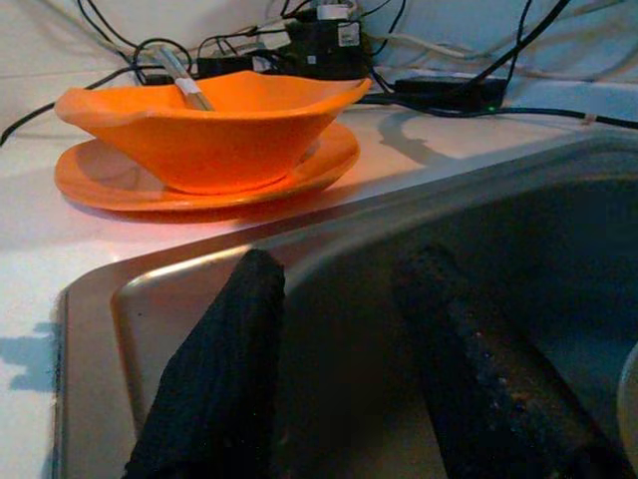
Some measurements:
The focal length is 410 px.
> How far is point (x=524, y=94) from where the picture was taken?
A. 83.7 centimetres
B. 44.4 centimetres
B.
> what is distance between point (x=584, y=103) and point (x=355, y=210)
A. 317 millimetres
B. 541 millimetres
A.
